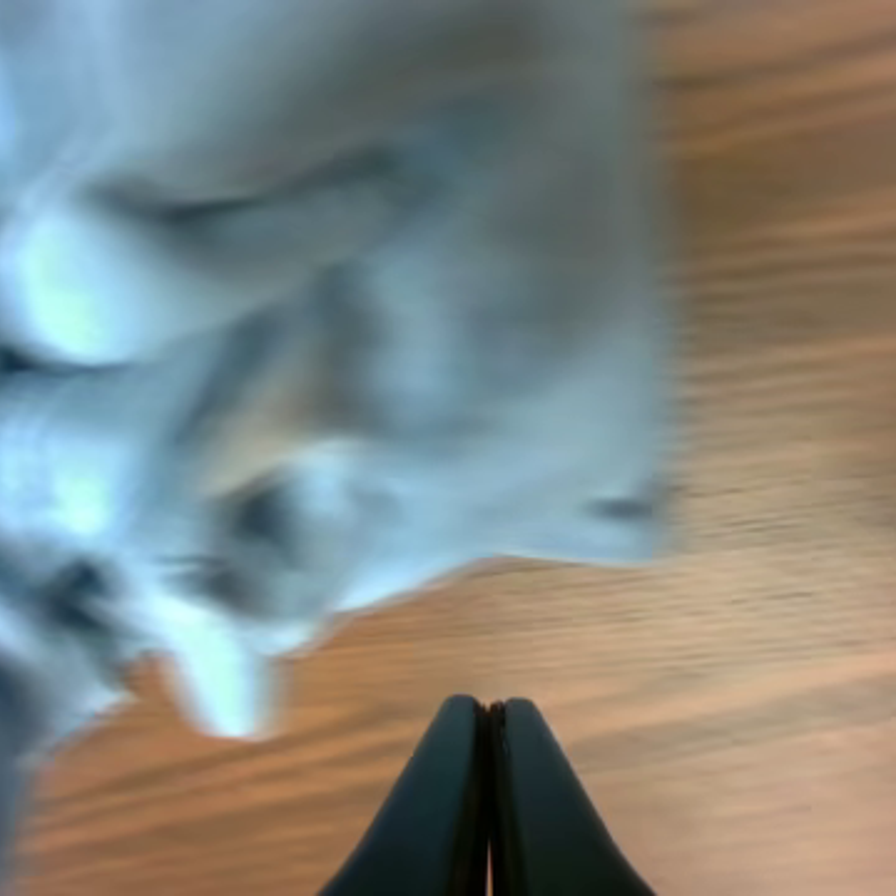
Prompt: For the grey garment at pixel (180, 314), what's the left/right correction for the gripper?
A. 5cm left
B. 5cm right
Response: A. 5cm left

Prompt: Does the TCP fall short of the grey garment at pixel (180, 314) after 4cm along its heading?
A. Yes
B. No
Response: A. Yes

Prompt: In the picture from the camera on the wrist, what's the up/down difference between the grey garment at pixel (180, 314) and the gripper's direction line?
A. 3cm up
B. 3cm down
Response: A. 3cm up

